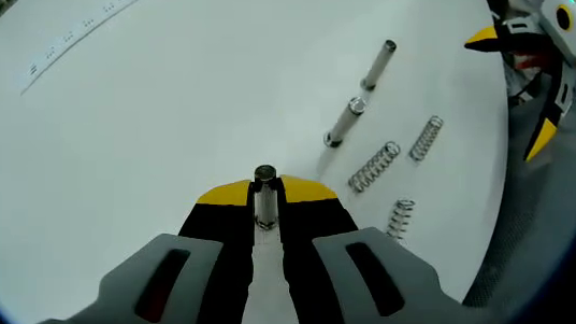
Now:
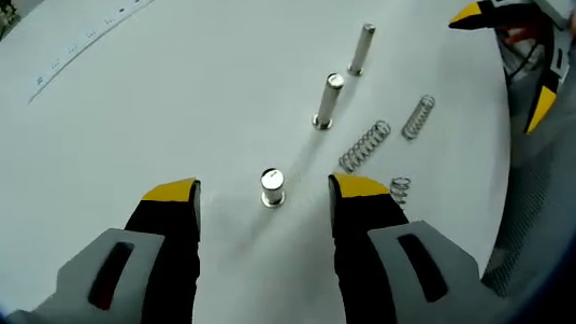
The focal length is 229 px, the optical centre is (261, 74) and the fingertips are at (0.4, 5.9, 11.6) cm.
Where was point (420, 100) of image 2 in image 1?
[429, 121]
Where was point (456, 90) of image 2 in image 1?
[462, 111]
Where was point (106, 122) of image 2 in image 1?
[105, 119]
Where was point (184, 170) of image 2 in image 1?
[192, 175]
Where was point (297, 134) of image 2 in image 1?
[306, 149]
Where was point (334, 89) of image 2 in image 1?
[354, 114]
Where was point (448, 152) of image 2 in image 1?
[451, 175]
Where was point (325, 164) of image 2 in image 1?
[334, 182]
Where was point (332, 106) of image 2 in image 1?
[348, 127]
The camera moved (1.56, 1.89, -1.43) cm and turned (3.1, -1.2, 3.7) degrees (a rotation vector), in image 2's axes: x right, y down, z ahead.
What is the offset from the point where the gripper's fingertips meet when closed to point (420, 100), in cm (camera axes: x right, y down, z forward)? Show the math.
In image 1: (429, 121)
Lens distortion: too large to triangulate
Estimated depth ≈ 18.8 cm
Right of the camera ≈ 16.0 cm
Down from the camera ≈ 2.6 cm
Offset = (right, down, depth) − fingertips = (16.0, 2.6, 18.8) − (0.4, 5.9, 11.6) = (15.6, -3.3, 7.2) cm
Between the fingers? no
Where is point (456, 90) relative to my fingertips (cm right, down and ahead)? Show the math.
In image 1: (462, 111)
Lens distortion: too large to triangulate
Estimated depth ≈ 19.9 cm
Right of the camera ≈ 23.3 cm
Down from the camera ≈ 1.9 cm
Offset = (right, down, depth) − fingertips = (23.3, 1.9, 19.9) − (0.4, 5.9, 11.6) = (22.9, -4.0, 8.3) cm
Between the fingers? no
